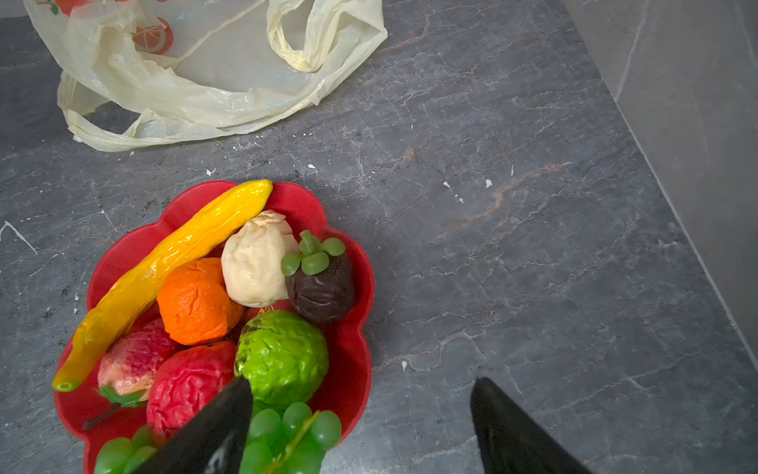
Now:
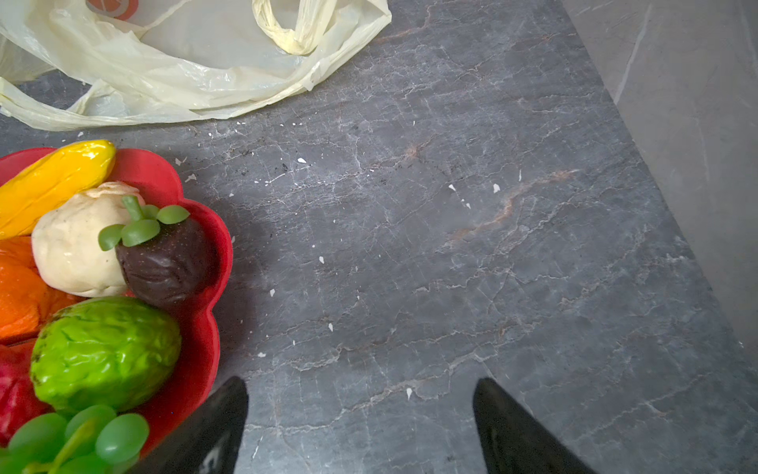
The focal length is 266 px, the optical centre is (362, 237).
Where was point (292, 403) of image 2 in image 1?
hidden
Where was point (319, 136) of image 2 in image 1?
[327, 144]
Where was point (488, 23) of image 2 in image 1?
[485, 26]
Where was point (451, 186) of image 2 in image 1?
[446, 183]
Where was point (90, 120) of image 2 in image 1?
[139, 141]
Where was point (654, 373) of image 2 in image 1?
[638, 352]
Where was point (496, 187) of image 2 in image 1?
[489, 182]
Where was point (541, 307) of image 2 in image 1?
[529, 291]
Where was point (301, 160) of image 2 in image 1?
[311, 166]
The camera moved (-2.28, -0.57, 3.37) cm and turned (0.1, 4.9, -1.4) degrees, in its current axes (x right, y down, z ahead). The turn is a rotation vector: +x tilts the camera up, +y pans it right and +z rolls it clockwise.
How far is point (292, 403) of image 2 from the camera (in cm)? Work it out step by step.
In image 1: hidden, so can't triangulate
Estimated depth ≈ 20.8 cm
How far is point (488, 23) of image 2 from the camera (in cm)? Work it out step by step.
In image 1: (485, 26)
Lens distortion: small, but non-square pixels can throw off triangulation
Estimated depth ≈ 37.5 cm
